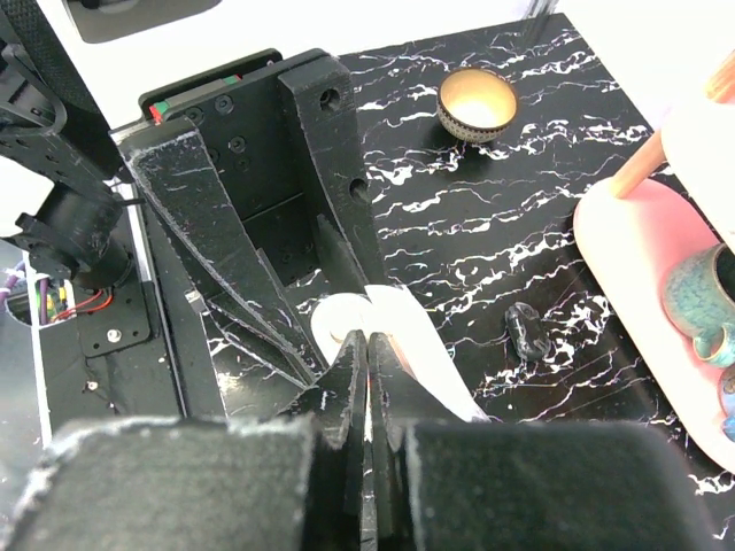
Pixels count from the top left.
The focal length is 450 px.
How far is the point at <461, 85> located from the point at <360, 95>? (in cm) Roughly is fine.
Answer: 15
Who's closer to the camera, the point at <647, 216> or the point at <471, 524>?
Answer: point at <471, 524>
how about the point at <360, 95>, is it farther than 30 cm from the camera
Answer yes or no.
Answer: yes
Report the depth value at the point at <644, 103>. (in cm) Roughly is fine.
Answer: 69
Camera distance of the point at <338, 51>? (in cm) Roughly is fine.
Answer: 69
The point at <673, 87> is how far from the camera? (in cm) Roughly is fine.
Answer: 64
